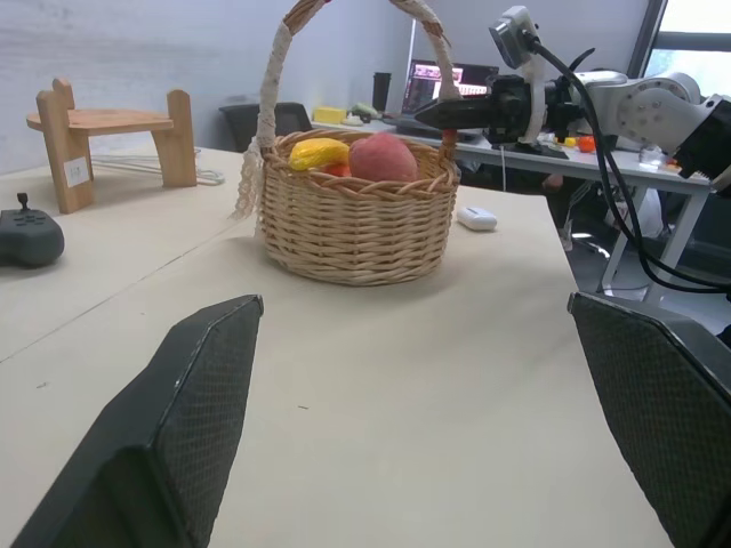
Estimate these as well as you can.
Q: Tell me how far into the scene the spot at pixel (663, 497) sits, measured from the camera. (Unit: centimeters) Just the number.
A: 7.1
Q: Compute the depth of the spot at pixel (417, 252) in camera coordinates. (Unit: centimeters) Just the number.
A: 40.6
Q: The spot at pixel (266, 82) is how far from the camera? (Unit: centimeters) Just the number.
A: 37.2
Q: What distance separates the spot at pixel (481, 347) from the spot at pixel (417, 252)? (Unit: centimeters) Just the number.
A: 10.8
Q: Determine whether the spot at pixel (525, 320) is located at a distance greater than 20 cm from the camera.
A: Yes
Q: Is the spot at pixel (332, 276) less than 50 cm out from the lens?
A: Yes
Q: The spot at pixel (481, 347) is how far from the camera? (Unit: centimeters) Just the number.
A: 34.1
